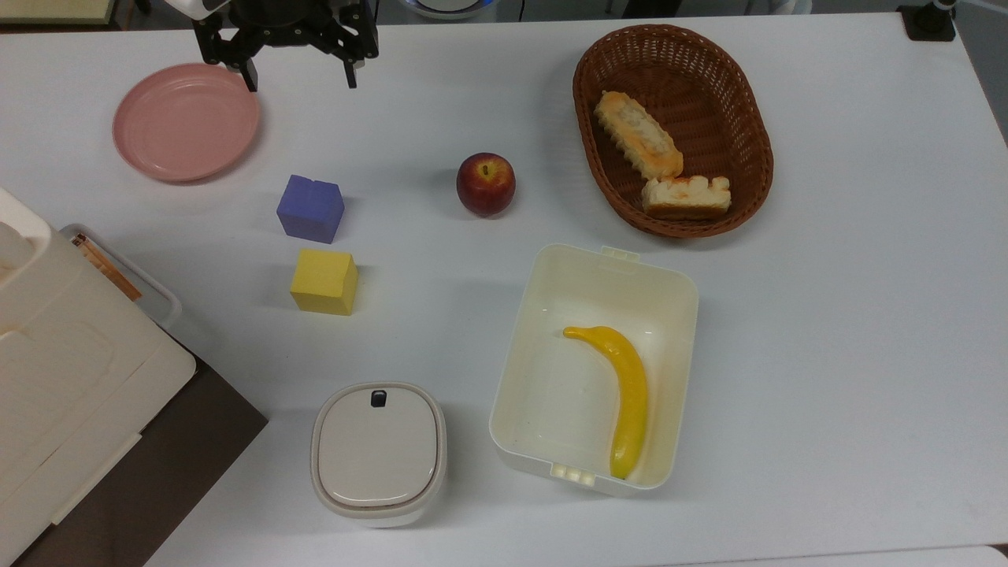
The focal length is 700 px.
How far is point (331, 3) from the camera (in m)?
0.588
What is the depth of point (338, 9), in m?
0.586
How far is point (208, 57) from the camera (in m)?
0.617
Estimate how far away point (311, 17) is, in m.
0.585
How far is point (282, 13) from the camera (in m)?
0.543
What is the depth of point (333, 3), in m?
0.588
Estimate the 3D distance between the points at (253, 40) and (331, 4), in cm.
7.4
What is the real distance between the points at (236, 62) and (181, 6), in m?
0.157
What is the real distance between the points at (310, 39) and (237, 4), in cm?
7.3
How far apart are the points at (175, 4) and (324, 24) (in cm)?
14.3
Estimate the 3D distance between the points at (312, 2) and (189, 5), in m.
0.111
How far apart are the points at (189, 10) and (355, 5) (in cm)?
15.0
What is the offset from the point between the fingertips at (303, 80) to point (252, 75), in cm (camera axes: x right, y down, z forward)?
-4.2, 0.1, -1.9
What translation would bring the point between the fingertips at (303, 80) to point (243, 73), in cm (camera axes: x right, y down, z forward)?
-4.5, 0.3, -3.3
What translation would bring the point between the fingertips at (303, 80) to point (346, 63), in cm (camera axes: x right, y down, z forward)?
5.0, -0.5, -3.7
